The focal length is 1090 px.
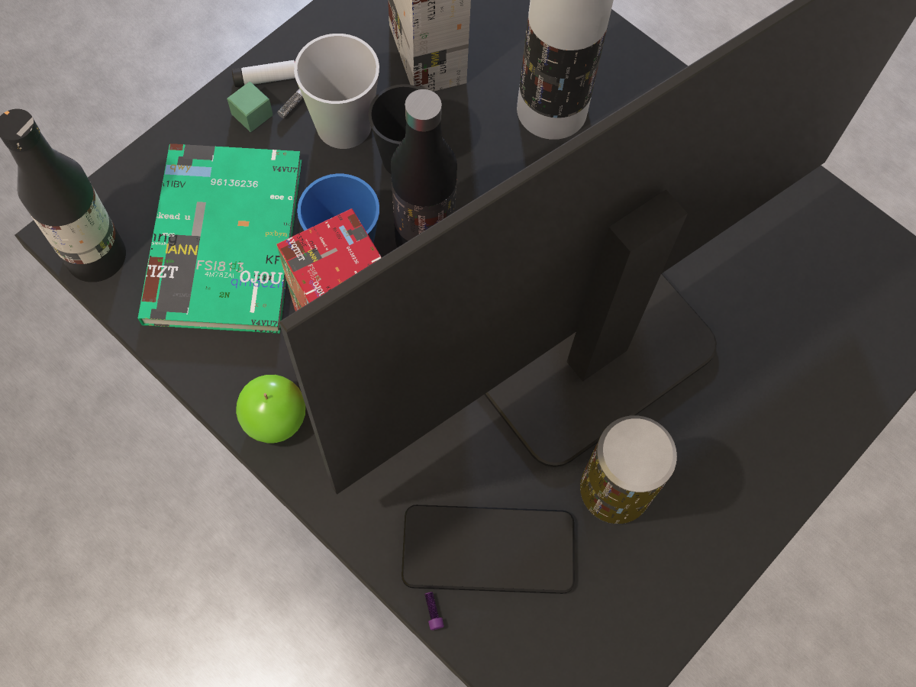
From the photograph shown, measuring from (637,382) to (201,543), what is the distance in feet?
3.523

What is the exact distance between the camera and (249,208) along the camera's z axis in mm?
1099

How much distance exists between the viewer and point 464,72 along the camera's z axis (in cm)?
116.3

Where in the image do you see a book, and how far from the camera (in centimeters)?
(220, 239), 108.5 centimeters

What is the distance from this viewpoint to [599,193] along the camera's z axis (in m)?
0.737

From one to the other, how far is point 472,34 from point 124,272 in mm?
458

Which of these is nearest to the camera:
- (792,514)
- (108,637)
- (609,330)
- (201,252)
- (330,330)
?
(330,330)

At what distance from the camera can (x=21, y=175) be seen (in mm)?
930

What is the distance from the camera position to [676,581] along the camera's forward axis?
98.3cm

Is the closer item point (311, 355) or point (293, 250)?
point (311, 355)

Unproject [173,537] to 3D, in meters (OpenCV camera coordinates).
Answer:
(-0.489, 0.332, 1.876)

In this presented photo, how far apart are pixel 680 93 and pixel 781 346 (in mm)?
458

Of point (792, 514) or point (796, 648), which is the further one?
point (796, 648)

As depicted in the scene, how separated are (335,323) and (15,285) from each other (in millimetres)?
1609

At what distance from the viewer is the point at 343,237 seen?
89.7cm

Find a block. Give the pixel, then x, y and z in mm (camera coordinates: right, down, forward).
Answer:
(249, 106), at (-215, -245, 1129)

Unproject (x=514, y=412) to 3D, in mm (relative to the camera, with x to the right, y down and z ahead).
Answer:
(54, 65, 1030)

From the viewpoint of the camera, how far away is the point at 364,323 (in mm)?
662

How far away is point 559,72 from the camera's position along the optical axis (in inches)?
41.41
